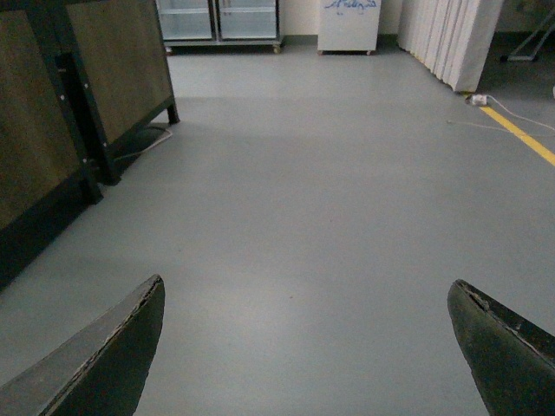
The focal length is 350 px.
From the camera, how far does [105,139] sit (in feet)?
3.988

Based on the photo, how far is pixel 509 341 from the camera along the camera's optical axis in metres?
0.076

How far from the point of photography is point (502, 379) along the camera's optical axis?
79 mm

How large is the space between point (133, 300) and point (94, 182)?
123.8cm

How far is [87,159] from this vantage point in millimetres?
1132

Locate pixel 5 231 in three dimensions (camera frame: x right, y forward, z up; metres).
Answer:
(-0.686, 0.861, -0.049)

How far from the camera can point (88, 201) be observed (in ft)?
3.820

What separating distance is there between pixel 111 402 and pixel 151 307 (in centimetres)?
2.2

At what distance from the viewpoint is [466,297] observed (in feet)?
0.299

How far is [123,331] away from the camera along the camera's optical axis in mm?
76

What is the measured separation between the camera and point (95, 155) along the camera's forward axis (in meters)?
1.212

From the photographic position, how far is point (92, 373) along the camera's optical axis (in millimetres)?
66

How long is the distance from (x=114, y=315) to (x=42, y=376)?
0.060 ft

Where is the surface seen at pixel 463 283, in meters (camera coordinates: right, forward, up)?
(0.051, 0.095, -0.020)

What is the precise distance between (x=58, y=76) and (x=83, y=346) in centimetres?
119.3

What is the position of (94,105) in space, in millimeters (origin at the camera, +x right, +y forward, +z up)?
(-612, 1146, 358)
